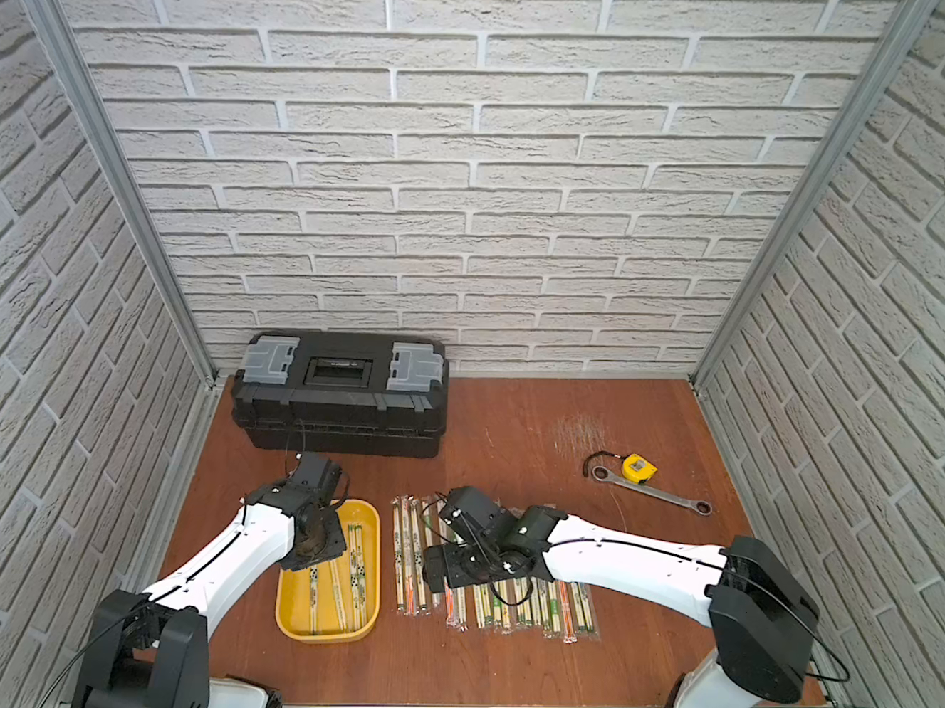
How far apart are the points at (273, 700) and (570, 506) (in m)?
0.621
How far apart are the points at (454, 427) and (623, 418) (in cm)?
38.0
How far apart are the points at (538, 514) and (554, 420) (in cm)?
56.1
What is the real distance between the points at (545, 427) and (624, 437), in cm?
17.0
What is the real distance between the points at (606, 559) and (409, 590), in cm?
44.5
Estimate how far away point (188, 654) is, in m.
0.419
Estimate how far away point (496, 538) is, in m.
0.651
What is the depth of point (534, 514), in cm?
63.1
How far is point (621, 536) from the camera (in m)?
0.553
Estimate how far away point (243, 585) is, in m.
0.532
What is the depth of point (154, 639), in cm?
46.6
